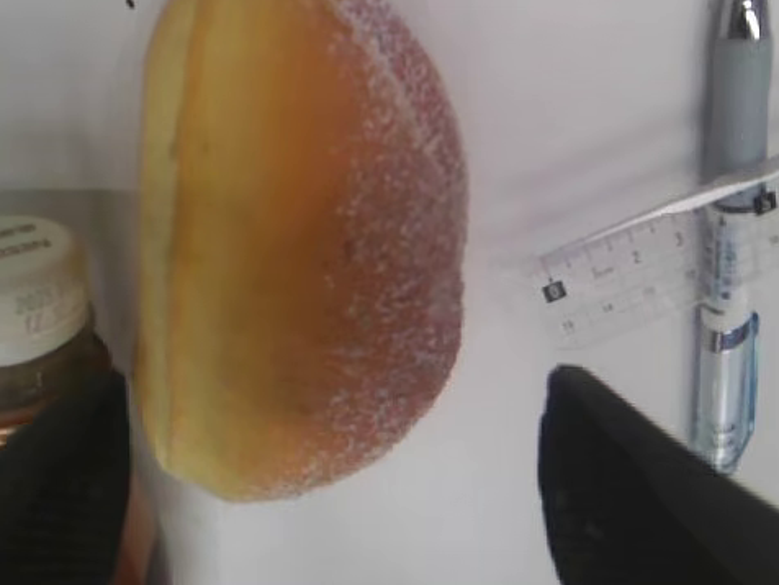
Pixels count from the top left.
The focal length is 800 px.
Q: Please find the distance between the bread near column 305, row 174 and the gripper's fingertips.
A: 0.038 m
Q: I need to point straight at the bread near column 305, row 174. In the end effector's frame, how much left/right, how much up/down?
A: left 0.005 m; up 0.035 m
